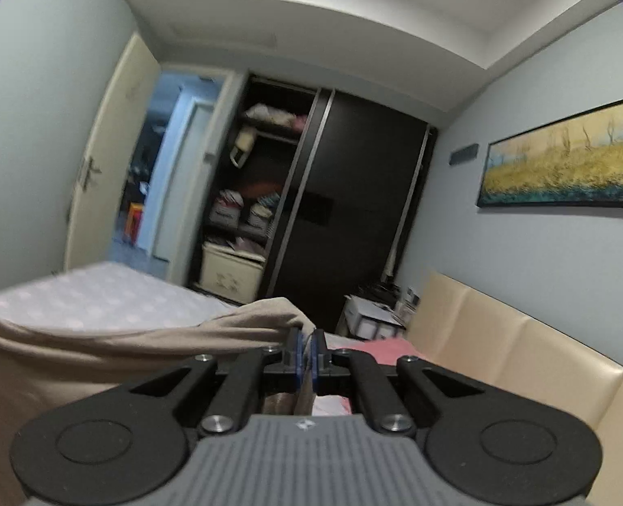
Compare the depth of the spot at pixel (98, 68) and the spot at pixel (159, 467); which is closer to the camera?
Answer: the spot at pixel (159, 467)
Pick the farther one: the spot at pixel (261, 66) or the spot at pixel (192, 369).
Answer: the spot at pixel (261, 66)
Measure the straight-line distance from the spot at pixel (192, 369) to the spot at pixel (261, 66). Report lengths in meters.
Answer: 2.74 m
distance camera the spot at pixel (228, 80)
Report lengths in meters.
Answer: 2.31 m
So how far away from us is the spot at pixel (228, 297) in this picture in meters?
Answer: 2.57 m
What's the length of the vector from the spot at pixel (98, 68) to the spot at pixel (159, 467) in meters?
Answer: 2.64 m
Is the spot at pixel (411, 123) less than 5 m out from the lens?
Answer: yes
